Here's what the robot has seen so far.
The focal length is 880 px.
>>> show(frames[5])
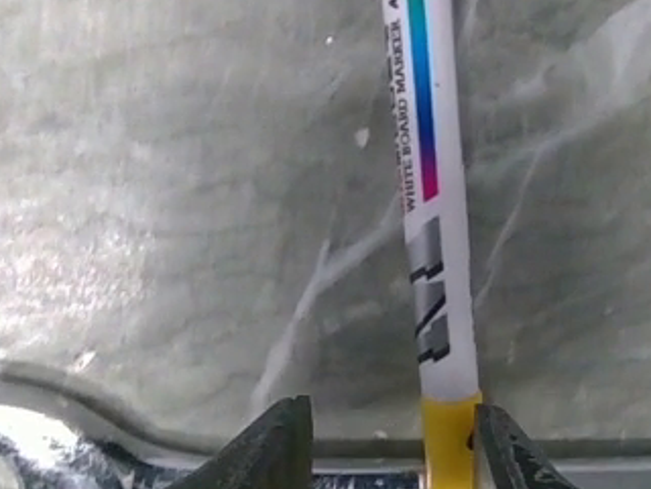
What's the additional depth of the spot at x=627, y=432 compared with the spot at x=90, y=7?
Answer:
About 1.3 in
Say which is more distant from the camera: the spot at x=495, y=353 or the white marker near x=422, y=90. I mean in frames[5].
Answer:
The spot at x=495, y=353
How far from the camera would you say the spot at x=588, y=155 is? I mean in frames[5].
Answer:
About 5.9 in
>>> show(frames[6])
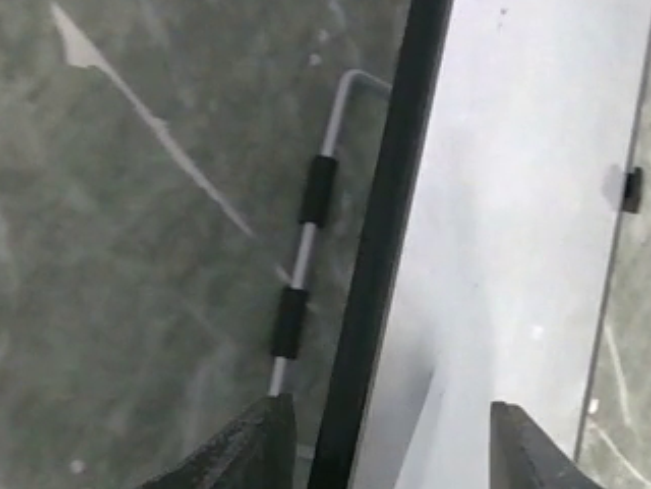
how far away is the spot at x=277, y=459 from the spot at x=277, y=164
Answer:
About 8.7 in
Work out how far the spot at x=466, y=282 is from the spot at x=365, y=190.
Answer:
About 7.8 in
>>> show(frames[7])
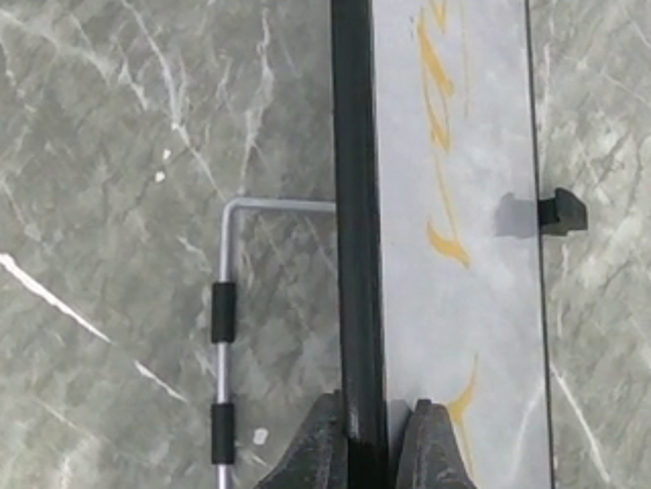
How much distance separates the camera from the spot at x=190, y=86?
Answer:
About 16.1 in
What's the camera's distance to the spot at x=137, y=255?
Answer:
About 15.3 in
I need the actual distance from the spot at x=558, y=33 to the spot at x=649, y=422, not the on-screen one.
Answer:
About 8.2 in
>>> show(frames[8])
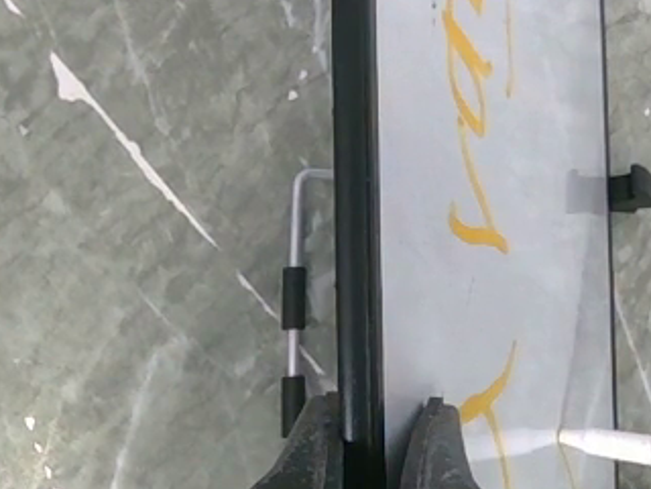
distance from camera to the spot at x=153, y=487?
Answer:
About 14.1 in
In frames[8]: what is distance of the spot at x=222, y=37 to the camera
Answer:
About 15.4 in
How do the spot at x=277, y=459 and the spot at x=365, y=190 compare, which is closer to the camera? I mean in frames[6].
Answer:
The spot at x=277, y=459
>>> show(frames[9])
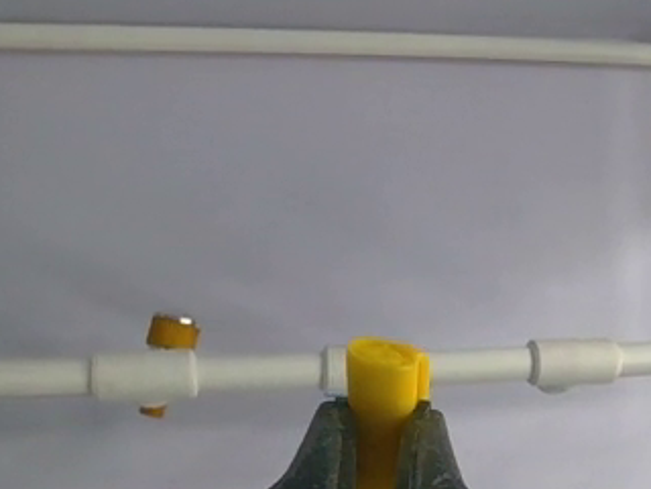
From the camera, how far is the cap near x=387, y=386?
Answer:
About 5.2 in
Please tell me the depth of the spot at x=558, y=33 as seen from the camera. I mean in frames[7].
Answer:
About 18.1 in
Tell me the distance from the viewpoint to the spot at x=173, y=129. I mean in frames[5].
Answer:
About 5.7 in
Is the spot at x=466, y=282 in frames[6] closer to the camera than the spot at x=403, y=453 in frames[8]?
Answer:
No
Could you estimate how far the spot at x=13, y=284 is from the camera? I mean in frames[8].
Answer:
About 14.1 in
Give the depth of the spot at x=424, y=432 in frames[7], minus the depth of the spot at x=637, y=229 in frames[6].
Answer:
-13.6 in
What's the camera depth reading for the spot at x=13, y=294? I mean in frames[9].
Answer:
About 32.8 in
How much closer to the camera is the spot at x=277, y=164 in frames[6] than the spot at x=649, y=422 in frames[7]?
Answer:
3.5 in
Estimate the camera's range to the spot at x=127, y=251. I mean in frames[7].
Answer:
About 15.3 in
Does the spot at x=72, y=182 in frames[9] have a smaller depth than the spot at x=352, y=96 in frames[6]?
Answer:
No
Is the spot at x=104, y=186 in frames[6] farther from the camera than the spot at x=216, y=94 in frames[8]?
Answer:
No
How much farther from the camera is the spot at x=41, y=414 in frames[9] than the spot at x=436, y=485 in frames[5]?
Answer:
25.2 in
